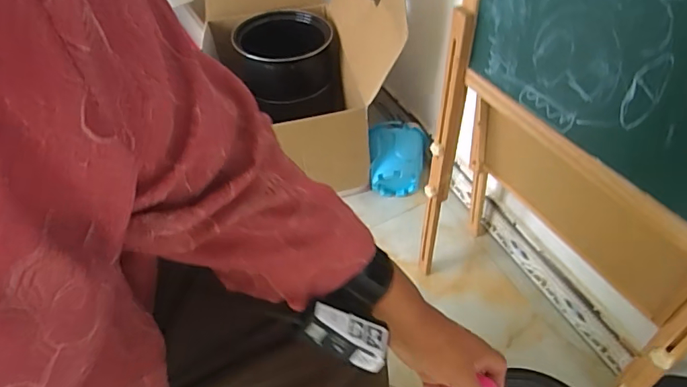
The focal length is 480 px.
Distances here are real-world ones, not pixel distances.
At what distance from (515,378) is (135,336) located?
0.500 meters

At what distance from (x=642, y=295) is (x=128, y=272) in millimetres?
647

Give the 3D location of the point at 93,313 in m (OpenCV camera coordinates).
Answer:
(-0.119, 0.057, 0.253)

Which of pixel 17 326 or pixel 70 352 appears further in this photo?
pixel 70 352

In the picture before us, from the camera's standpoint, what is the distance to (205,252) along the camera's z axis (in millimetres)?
353

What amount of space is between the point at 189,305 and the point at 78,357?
0.199 m

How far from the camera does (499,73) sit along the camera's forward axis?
625mm

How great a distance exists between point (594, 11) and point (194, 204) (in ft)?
1.412

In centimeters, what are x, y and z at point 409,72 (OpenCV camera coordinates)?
(17.2, -30.8, 119.7)

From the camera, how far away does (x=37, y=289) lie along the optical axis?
0.720 feet

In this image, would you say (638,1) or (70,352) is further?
(638,1)

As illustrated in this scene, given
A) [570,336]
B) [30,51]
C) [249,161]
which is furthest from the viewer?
[570,336]

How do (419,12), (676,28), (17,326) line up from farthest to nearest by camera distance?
(419,12), (676,28), (17,326)

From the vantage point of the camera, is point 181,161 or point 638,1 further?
point 638,1

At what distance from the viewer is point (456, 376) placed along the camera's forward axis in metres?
0.416

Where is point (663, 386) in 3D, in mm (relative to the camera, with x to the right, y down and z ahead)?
(472, 284, 684)

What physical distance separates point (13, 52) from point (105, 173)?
6.7 cm

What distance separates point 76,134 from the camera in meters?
0.184

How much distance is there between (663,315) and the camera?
625 millimetres

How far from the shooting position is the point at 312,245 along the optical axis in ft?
1.196

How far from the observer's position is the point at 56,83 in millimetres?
167

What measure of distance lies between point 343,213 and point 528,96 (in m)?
0.343

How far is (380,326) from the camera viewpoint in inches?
15.12
